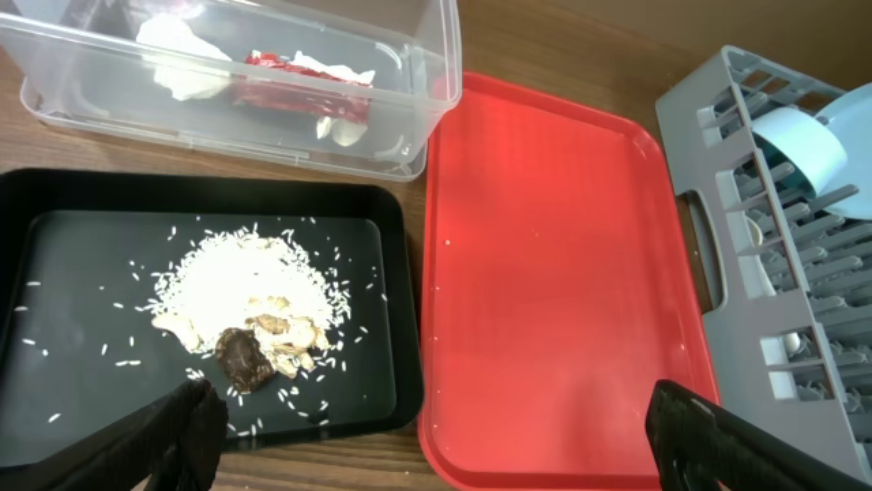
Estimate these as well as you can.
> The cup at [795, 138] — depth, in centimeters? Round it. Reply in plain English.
The camera sees the cup at [795, 138] at a depth of 48 centimeters.
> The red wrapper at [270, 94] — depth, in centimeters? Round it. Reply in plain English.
The camera sees the red wrapper at [270, 94] at a depth of 31 centimeters.
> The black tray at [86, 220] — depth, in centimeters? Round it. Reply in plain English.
The camera sees the black tray at [86, 220] at a depth of 31 centimeters.
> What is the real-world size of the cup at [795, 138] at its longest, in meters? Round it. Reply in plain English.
Measured end to end, the cup at [795, 138] is approximately 0.10 meters.
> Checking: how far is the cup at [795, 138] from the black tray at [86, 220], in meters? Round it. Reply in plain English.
As the crow flies, the cup at [795, 138] to the black tray at [86, 220] is 0.68 meters.
